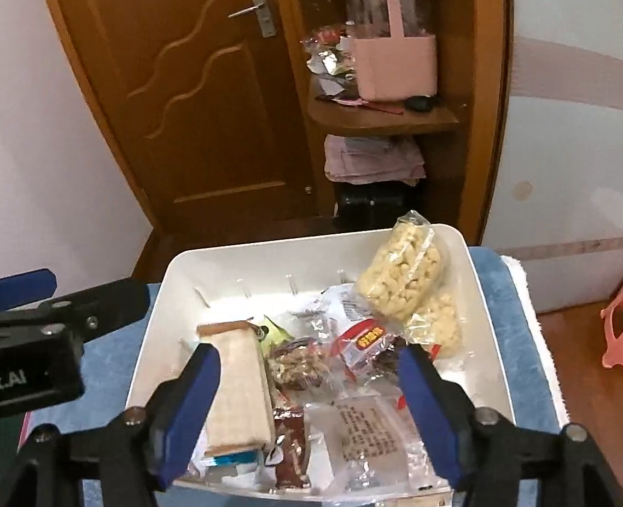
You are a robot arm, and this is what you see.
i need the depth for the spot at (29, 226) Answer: approximately 79.7 centimeters
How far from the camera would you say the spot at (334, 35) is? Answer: approximately 82.6 centimeters
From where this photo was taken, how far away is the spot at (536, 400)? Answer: approximately 25.5 centimeters
